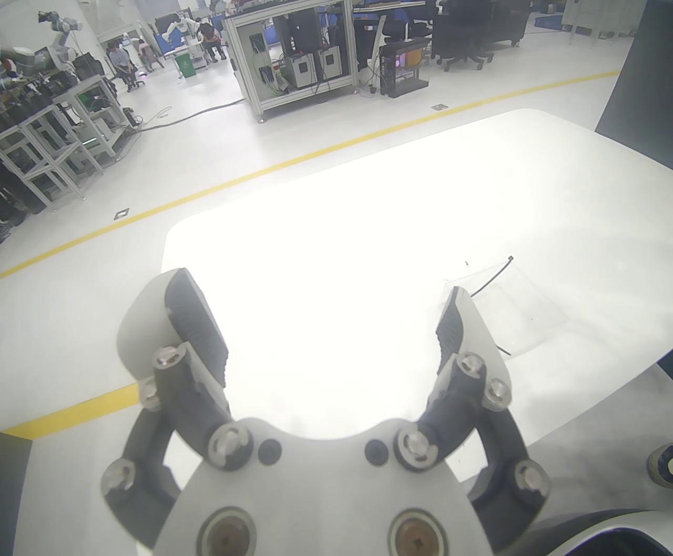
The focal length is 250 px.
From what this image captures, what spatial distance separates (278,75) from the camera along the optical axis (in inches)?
106.87

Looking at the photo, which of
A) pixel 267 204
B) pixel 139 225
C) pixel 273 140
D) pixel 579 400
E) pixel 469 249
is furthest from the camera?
pixel 273 140

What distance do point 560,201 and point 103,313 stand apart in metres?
2.029

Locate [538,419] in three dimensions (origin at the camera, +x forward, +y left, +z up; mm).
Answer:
(236, -210, -141)

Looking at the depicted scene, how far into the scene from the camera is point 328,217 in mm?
486

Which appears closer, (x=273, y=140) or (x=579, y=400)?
(x=579, y=400)

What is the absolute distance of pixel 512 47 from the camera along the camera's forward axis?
3.313 meters

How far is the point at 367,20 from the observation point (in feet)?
8.225

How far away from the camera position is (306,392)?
0.976 feet

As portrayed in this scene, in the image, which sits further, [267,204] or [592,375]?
[267,204]

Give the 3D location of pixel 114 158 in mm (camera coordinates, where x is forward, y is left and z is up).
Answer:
(3000, 2671, 1493)

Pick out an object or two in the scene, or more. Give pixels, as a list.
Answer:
- clear sheet [526,316]
- thin black strand [492,278]

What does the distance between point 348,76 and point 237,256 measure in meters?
3.273

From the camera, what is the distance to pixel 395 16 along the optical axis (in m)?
2.572

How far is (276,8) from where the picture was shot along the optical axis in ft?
7.183

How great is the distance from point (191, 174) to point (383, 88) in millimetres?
2222

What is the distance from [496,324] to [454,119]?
248.3 cm

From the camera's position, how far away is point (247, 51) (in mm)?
2389
